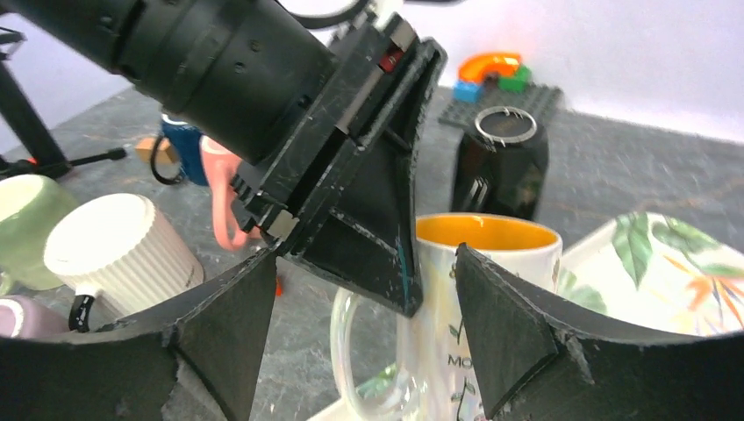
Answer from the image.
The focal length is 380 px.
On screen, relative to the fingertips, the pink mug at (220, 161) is higher.
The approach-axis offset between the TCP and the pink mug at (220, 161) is 16.7cm.
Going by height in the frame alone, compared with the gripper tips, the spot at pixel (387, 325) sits lower.
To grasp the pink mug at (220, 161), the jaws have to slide left.
